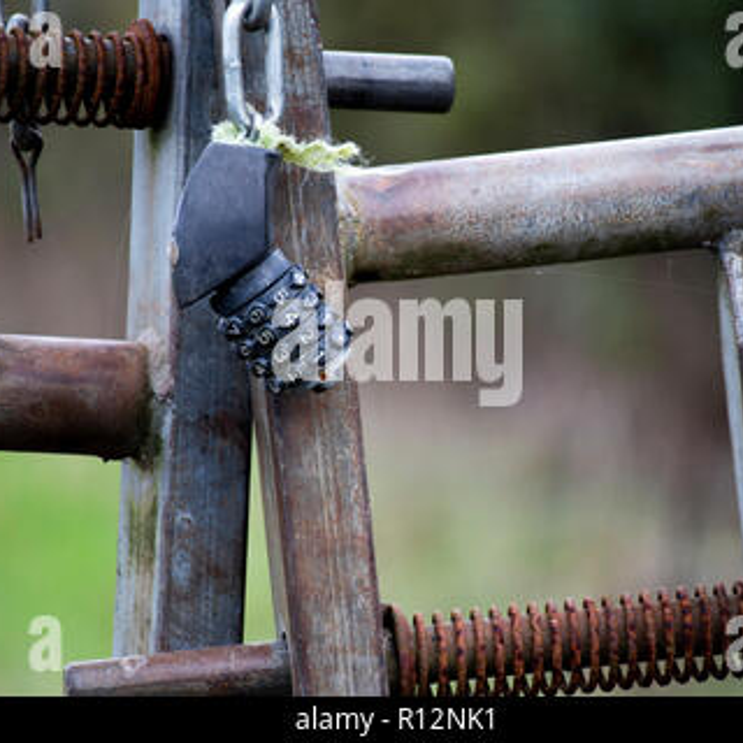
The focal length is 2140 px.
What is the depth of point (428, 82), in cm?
99.5
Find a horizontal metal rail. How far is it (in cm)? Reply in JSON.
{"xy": [388, 82], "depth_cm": 98.2}
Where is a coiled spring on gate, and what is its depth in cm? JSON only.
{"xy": [572, 644], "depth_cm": 85.0}
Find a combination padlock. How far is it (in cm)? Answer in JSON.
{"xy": [254, 272], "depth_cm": 76.3}
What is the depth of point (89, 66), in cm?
88.6
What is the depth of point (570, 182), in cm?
84.5
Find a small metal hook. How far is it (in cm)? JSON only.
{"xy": [29, 175], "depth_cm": 94.9}
